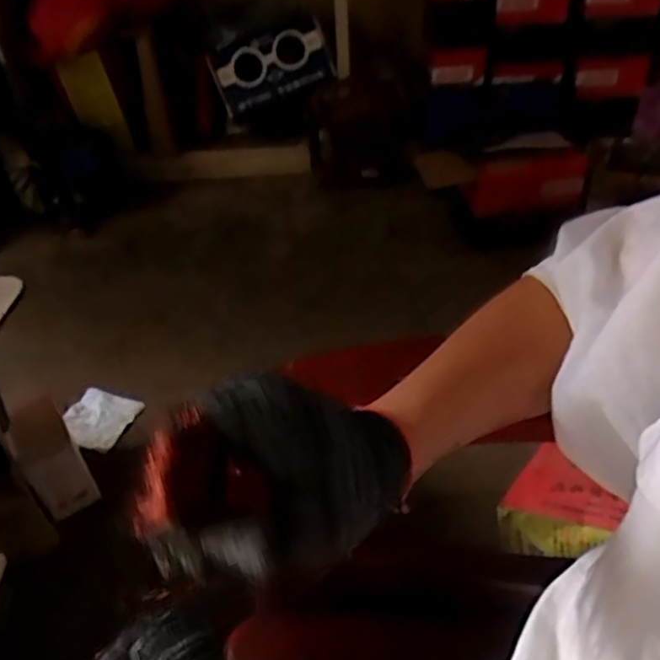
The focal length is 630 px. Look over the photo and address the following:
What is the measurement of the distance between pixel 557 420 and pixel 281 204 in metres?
1.426

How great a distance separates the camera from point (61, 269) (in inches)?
59.65

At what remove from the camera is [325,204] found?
5.574ft

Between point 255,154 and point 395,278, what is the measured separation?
1.937 feet

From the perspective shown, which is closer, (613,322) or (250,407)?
(250,407)

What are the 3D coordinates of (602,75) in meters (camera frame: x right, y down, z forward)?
(0.713, -0.667, 1.650)

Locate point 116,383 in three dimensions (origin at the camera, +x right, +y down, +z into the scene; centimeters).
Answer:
(-38.9, 9.7, 115.3)

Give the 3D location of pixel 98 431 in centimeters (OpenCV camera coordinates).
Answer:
(-41.4, 18.2, 112.9)

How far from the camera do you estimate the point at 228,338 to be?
51.58 inches

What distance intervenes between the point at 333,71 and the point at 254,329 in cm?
86.3

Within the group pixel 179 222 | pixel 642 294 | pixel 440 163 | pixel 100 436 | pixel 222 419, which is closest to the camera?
pixel 222 419

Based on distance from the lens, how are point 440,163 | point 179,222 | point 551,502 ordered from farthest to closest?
point 179,222
point 440,163
point 551,502

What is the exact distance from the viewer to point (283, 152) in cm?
174.9

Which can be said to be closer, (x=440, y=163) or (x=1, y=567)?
(x=1, y=567)

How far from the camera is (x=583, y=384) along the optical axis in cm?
33.2

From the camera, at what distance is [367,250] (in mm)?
1509

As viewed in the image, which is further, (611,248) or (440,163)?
(440,163)

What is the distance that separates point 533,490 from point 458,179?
2.633 ft

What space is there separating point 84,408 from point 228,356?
289 mm

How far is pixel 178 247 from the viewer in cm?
170.2

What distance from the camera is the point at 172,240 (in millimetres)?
1673

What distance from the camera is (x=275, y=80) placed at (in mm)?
1735

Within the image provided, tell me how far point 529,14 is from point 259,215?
85.0 centimetres
